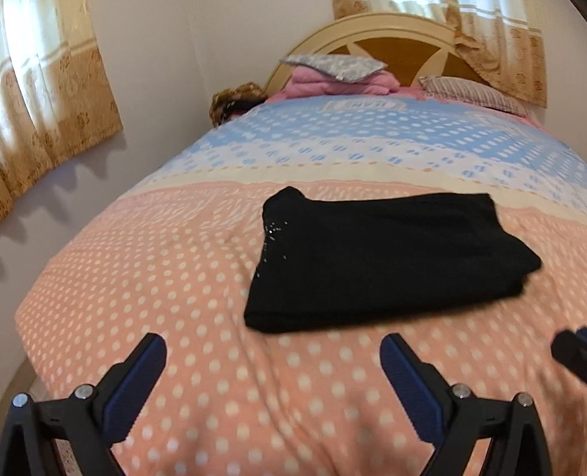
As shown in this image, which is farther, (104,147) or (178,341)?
(104,147)

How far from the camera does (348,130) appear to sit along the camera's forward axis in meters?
0.645

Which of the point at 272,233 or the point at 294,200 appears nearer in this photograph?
the point at 272,233

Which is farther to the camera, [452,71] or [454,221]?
[452,71]

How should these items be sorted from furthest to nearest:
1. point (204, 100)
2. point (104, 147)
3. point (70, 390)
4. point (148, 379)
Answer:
point (204, 100), point (104, 147), point (70, 390), point (148, 379)

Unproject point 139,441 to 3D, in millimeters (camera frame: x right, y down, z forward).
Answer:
(-116, 156, 134)

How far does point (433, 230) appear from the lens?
24.7cm

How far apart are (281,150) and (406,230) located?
391 millimetres

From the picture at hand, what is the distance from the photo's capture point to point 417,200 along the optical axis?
0.933 feet

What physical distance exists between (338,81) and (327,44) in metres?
0.567

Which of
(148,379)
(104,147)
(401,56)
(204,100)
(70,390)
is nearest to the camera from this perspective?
(148,379)

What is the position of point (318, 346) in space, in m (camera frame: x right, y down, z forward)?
(0.021, 0.083, 0.194)

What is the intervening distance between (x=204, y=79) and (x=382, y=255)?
221.4 cm

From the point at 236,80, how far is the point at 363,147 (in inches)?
67.18

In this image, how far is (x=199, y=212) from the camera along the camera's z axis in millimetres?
388

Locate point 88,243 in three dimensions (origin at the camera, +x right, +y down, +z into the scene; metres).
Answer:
(-0.374, 0.001, 0.382)

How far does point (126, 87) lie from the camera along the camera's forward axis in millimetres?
1183

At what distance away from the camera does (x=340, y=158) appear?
1.606ft

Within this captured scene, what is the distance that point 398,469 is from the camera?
109 millimetres

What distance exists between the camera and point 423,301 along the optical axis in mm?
191

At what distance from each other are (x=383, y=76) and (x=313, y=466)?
154.9 centimetres

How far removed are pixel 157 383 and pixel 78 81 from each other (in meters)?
1.482

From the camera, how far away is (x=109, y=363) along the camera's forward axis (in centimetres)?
18.9
